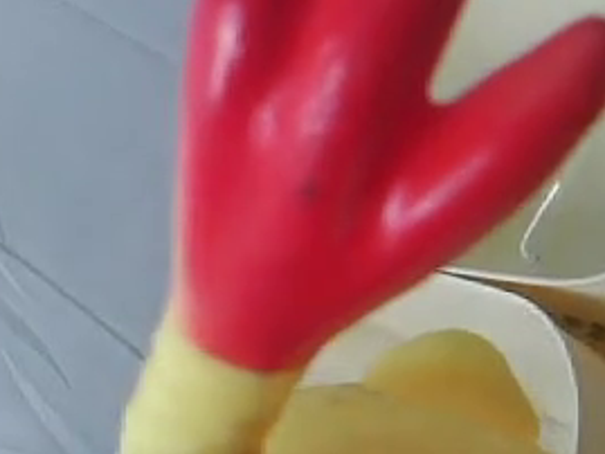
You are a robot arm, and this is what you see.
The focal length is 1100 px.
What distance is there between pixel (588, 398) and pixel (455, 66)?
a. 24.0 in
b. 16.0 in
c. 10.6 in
c
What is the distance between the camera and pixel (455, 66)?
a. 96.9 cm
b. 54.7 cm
b
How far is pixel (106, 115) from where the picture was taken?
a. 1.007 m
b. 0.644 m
b
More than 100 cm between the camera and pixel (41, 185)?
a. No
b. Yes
a
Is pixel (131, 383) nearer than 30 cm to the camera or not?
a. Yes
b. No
b
